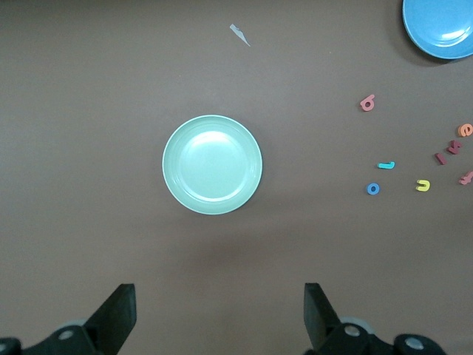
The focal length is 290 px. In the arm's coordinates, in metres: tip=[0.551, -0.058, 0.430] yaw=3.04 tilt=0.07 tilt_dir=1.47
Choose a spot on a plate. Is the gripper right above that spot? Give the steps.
Plate: at (212, 160)
Going straight down, the gripper lands at: (233, 177)
Error right in the picture ≈ -0.042 m
Error up in the picture ≈ 0.036 m
Picture right, in the arm's axes = (cos(yaw), sin(yaw)) = (cos(3.04), sin(3.04)) = (-0.995, 0.101)
Picture up, in the arm's axes = (-sin(yaw), cos(yaw)) = (-0.101, -0.995)
Move = error right · picture right + error up · picture up = -0.042 · (-0.995, 0.101) + 0.036 · (-0.101, -0.995) = (0.038, -0.040) m
New position = tip + move = (0.551, -0.058) + (0.038, -0.040) = (0.589, -0.098) m
Length of the move = √(0.038² + (-0.040)²) = 0.055 m
Lined up (within 0.02 m)? 0.055 ≥ 0.02, so no
